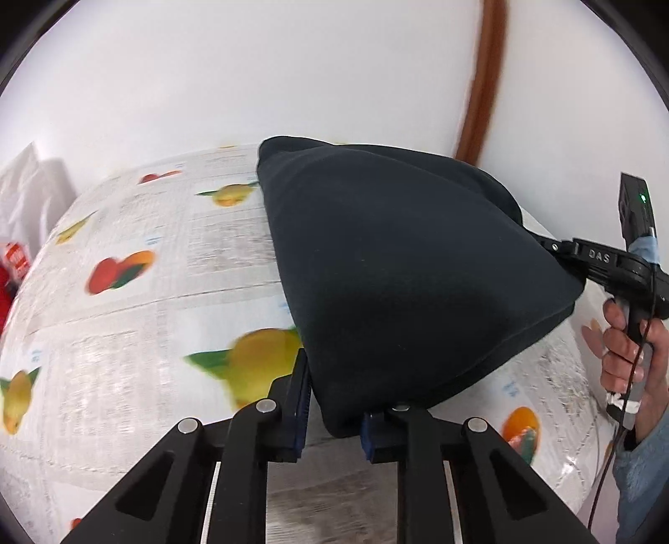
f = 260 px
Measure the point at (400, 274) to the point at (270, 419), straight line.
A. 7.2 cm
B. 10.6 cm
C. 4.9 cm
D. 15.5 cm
A
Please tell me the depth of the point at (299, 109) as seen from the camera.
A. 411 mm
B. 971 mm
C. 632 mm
A
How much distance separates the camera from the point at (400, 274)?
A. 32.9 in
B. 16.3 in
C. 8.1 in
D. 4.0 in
D
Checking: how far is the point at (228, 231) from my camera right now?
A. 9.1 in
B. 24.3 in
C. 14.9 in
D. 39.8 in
A
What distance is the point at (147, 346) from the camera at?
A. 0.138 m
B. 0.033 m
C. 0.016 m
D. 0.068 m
A
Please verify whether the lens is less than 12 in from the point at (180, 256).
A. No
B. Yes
B
